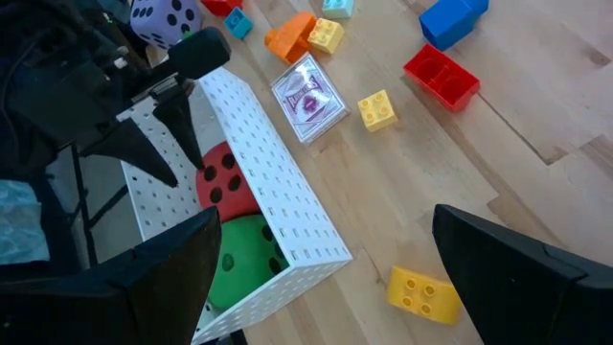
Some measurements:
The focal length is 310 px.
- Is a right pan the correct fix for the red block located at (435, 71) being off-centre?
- Yes.
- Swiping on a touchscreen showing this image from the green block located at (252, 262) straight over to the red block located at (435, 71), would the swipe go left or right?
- Right.
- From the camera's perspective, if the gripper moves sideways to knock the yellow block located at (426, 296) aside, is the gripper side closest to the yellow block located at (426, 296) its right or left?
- Right.
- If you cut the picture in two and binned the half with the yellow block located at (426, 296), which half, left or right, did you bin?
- Right.
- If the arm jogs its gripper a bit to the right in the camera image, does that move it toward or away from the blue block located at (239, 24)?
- Away from.
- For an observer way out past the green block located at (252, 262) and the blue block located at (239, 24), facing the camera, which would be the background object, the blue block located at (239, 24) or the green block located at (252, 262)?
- The green block.
